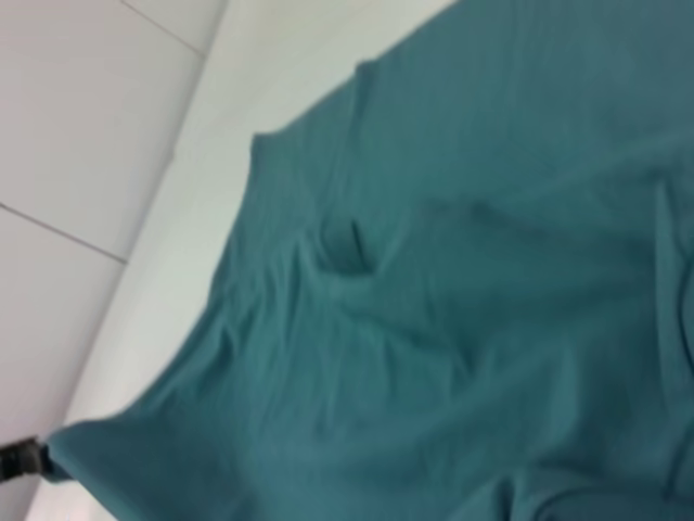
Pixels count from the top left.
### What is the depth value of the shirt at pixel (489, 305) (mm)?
321 mm

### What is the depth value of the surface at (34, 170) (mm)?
956 mm

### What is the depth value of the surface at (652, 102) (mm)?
301 mm

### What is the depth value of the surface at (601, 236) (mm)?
288 mm

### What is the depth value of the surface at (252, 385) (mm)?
491 mm

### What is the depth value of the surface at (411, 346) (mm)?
355 mm

